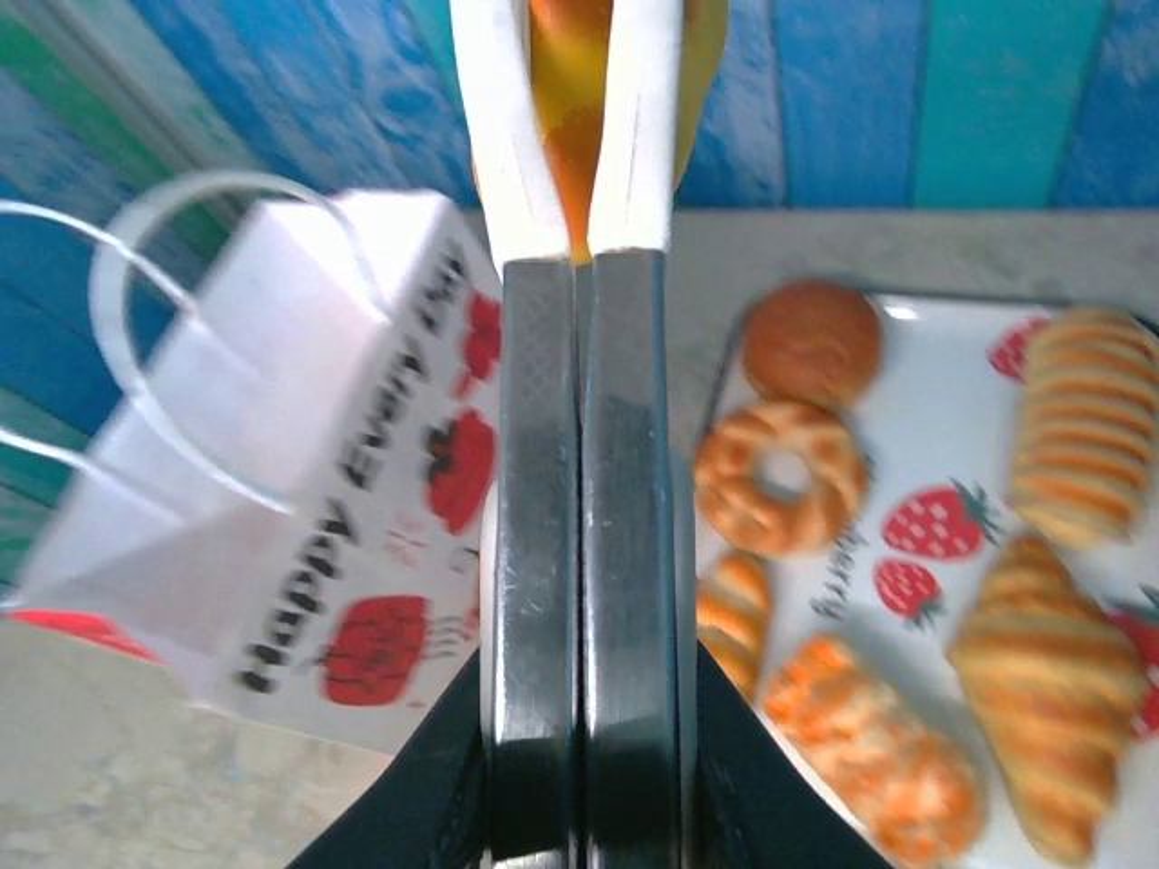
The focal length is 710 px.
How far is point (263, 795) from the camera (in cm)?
47.3
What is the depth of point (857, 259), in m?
0.536
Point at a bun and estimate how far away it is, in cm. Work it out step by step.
Pixel: (810, 339)
Endpoints: (742, 329), (880, 353)
Size in the image = √((880 - 742)² + (353 - 329)²) = 140 px
Actual size ≈ 9.0 cm
Depth = focal length × actual size / size in the image = 710 × 9.0 / 140 = 45.6 cm
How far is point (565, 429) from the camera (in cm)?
7.3
